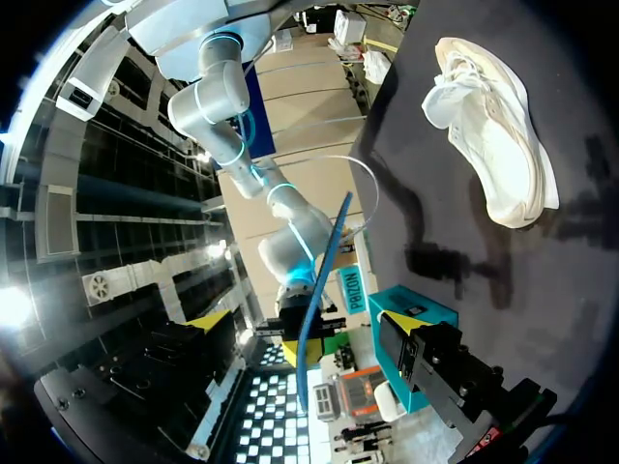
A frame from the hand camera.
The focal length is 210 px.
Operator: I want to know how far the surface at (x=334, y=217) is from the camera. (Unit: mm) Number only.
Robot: 2272
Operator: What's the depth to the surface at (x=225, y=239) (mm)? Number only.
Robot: 7006
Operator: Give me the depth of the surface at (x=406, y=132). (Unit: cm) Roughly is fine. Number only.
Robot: 44
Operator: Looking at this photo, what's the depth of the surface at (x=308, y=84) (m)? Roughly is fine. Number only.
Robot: 2.01
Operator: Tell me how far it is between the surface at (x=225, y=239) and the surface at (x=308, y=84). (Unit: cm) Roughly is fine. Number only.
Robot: 613
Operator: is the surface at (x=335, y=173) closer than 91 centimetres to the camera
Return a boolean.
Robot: False
